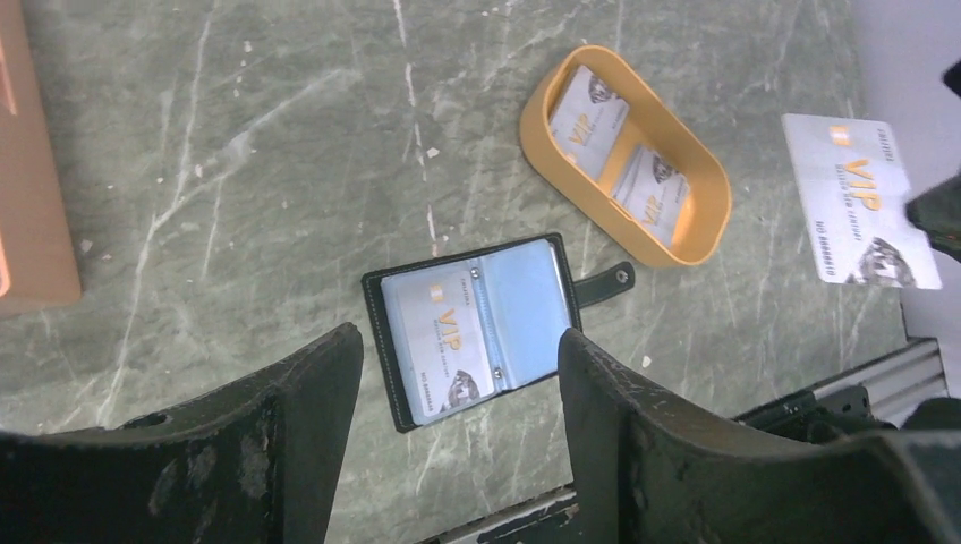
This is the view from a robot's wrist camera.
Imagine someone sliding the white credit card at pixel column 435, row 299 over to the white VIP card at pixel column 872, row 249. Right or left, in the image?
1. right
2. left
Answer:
1
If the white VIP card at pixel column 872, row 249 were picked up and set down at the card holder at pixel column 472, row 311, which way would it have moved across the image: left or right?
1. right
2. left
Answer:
2
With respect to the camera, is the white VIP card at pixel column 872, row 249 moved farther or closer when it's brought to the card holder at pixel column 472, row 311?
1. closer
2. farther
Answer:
2
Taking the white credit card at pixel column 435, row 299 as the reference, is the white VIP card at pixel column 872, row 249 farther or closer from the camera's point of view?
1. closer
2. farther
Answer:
1
